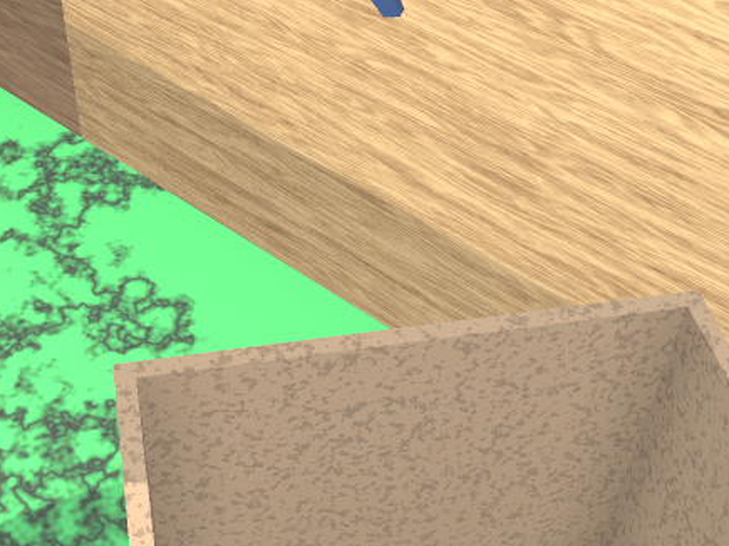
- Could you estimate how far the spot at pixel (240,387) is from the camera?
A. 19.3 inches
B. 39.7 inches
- A
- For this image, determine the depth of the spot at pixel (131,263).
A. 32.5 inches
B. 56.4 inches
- A
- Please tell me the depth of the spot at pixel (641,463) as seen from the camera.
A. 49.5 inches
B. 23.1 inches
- B
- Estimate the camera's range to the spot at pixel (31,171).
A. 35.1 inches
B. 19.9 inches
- A
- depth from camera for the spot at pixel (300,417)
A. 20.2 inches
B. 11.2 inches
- A
